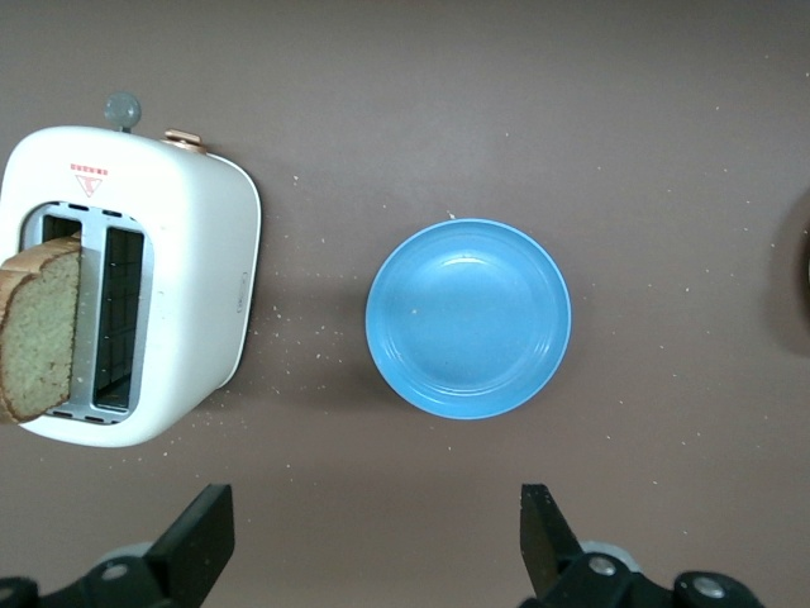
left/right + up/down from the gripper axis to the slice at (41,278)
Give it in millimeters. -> 210 mm to the left and 70 mm up
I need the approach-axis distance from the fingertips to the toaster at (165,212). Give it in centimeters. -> 16.4 cm
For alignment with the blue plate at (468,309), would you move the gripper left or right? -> right
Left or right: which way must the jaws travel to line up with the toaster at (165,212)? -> left
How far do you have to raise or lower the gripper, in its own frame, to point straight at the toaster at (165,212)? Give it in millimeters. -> 112 mm up
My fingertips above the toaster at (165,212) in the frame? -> no
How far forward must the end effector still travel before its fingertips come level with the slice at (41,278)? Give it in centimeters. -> 13.2 cm
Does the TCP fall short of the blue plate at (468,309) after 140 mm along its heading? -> yes
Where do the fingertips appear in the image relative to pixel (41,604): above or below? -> above
